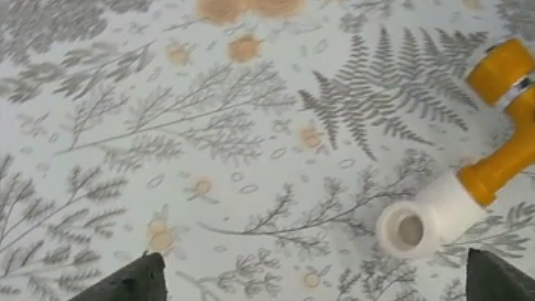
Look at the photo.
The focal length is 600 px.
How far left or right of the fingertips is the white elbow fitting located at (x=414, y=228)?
Best guess: 57 mm to the right.
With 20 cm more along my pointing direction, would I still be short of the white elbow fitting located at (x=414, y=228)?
no
